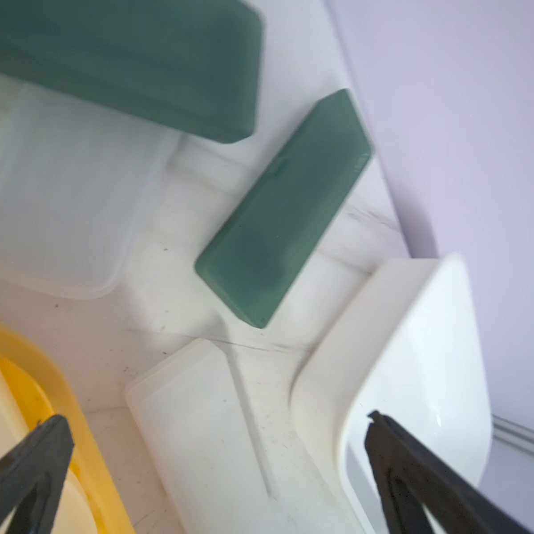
| object length the green case located at (250, 262) | 195 millimeters |
